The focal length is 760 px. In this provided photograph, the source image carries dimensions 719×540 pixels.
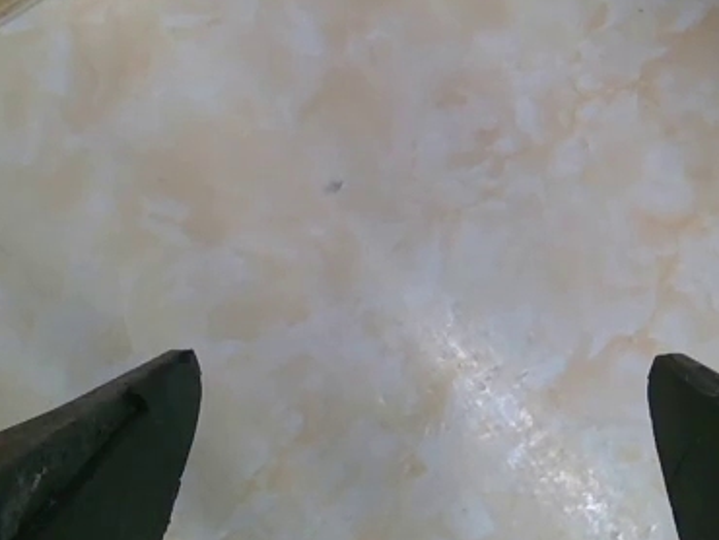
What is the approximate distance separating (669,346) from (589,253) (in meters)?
0.044

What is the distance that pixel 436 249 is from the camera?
263 millimetres

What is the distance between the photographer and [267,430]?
25.0 cm

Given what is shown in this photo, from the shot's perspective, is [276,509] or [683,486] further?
[276,509]

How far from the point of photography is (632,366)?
0.855 ft

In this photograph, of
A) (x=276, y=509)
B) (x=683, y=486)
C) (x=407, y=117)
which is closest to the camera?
(x=683, y=486)

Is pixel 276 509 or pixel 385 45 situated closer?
pixel 276 509

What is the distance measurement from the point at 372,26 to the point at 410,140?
4.5 cm

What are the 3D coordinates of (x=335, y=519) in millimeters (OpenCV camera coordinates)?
(-7, 80, 247)

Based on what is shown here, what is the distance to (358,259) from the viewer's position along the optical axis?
261mm

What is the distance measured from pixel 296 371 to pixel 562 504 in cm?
10.0

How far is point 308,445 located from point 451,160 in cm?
10.9

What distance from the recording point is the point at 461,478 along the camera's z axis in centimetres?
25.1

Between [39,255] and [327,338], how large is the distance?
0.313ft

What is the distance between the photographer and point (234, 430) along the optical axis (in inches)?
9.82

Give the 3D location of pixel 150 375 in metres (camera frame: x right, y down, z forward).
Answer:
(-0.036, 0.018, 0.135)

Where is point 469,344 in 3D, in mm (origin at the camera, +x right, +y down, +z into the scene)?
(38, 26, 258)

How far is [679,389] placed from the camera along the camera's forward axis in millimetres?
128

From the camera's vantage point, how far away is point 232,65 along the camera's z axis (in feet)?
0.882

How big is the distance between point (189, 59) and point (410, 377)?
13.3 cm

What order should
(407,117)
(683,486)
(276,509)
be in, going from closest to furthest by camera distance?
(683,486), (276,509), (407,117)

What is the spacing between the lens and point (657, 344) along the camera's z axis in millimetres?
263

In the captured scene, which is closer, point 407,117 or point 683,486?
point 683,486
